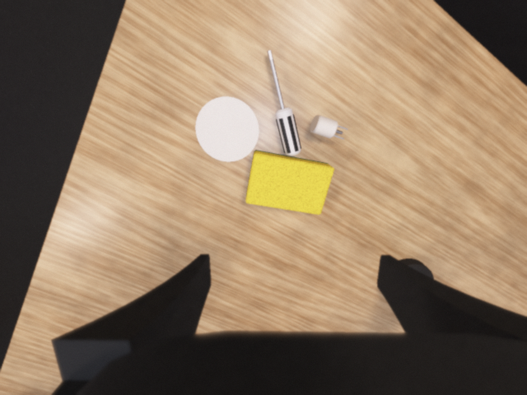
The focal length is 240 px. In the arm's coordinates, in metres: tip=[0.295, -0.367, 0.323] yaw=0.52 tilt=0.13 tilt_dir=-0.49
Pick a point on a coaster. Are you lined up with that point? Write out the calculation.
Coaster: pixel (227, 128)
Where the gripper would land: (263, 155)
Error right in the picture ≈ -0.047 m
Error up in the picture ≈ 0.033 m
Picture right, in the arm's axes = (cos(yaw), sin(yaw)) = (cos(0.52), sin(0.52)) = (0.868, 0.497)
Picture up, in the arm's axes = (-sin(yaw), cos(yaw)) = (-0.497, 0.868)
Move = error right × picture right + error up × picture up = -0.047 × (0.868, 0.497) + 0.033 × (-0.497, 0.868) = (-0.057, 0.005) m
Goal = tip + move = (0.295, -0.367) + (-0.057, 0.005) = (0.238, -0.362) m
Length of the move = √((-0.057)² + 0.005²) = 0.057 m
Lined up (within 0.02 m)? 0.057 ≥ 0.02, so no
